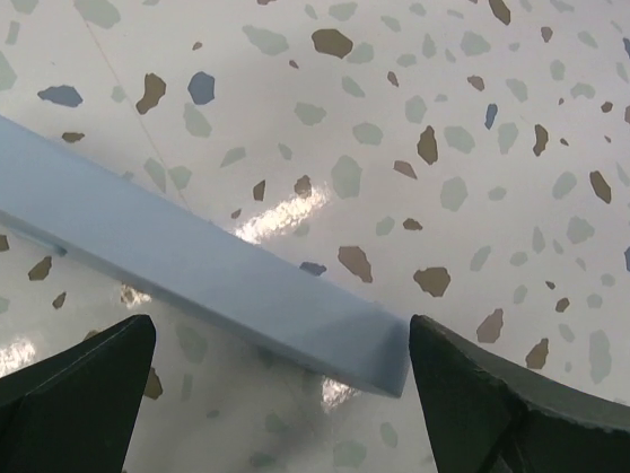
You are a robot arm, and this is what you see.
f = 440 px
which nearer the point at (193, 59) vs the point at (444, 82): point at (193, 59)
the point at (302, 409)-the point at (276, 46) closer to camera: point at (302, 409)
the point at (228, 18) distance to camera (centimeters): 21
the point at (281, 438) camera depth (centimeters): 18
the point at (243, 107) depth from viewpoint (centimeters): 20
